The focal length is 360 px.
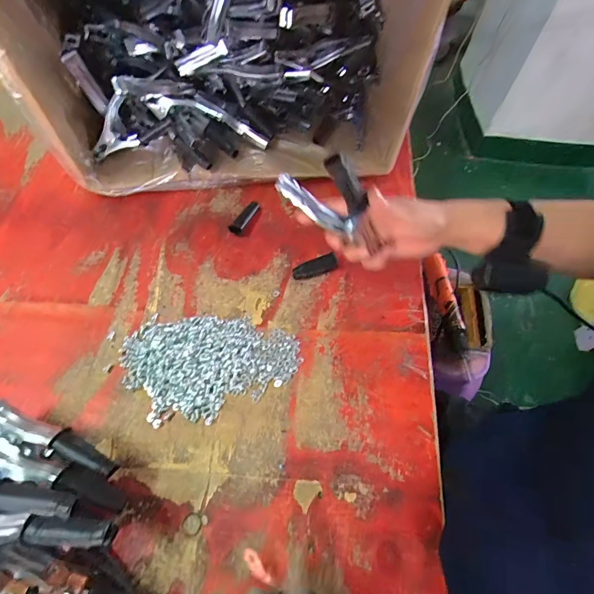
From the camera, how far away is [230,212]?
552 mm

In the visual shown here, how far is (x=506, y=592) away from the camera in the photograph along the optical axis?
0.37 m

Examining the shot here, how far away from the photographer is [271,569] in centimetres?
34.5

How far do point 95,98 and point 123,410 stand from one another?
43.3cm

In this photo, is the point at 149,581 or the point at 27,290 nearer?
the point at 149,581

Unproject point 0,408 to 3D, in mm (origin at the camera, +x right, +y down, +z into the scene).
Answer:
(-288, 109, 351)

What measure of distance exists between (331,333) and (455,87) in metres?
1.83

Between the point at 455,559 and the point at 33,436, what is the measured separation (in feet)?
1.49

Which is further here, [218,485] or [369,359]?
[369,359]

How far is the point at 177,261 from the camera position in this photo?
509 mm

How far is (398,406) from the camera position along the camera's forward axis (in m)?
0.42

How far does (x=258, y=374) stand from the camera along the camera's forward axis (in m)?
0.43

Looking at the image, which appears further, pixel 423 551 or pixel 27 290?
pixel 27 290

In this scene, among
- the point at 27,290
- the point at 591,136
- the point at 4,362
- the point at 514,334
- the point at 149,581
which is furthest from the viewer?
the point at 591,136

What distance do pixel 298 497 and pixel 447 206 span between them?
0.34 meters

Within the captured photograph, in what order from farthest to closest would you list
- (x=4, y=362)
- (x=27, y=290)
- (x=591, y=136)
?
(x=591, y=136) → (x=27, y=290) → (x=4, y=362)

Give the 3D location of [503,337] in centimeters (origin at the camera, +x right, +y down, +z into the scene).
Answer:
(63.9, 12.4, 111.8)

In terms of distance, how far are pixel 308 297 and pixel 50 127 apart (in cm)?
39.2

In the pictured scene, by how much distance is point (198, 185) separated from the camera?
56.3cm

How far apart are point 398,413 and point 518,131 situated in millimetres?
1587

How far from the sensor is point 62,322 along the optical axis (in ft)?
1.50

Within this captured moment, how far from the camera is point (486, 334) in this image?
0.75 meters

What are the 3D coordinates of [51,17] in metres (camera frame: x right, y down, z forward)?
(-0.327, -0.372, 0.480)
